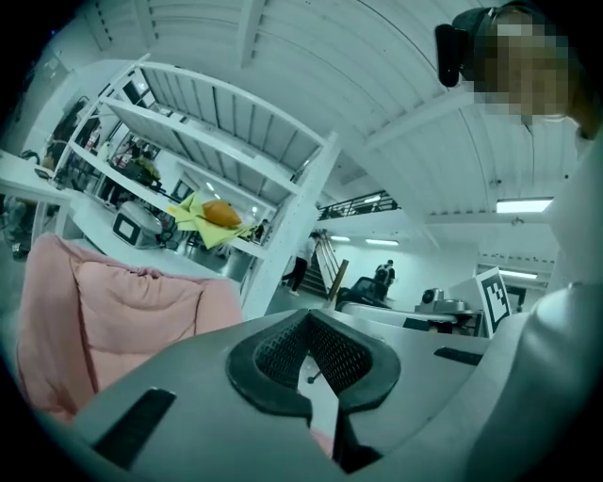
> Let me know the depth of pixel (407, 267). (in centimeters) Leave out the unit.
317.7
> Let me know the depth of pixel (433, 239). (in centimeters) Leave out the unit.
244.9
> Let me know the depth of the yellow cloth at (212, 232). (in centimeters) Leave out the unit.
60.3
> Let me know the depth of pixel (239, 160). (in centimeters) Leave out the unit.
65.5
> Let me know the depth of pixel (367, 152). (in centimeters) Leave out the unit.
162.3
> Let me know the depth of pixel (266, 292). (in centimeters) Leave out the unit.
117.6
